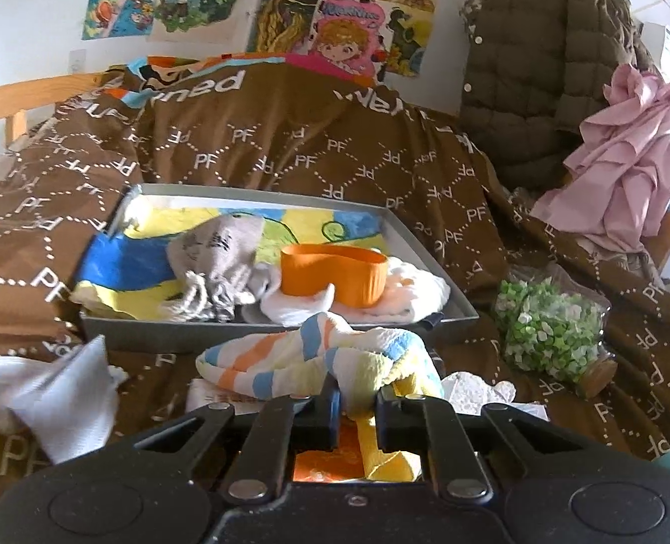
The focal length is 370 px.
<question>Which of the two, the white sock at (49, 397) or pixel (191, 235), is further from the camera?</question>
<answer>Pixel (191, 235)</answer>
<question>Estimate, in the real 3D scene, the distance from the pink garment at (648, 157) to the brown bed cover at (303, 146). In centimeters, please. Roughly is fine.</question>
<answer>58cm</answer>
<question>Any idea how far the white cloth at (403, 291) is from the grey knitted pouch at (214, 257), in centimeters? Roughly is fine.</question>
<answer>16cm</answer>
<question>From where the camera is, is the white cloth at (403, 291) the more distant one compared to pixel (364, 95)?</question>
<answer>Nope</answer>
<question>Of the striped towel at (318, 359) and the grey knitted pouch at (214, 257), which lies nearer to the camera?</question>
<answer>The striped towel</answer>
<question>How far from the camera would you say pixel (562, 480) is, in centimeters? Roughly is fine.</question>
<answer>5cm</answer>
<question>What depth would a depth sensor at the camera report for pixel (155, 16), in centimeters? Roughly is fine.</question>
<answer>80cm</answer>
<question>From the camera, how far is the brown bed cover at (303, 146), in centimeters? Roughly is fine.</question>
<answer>56cm</answer>
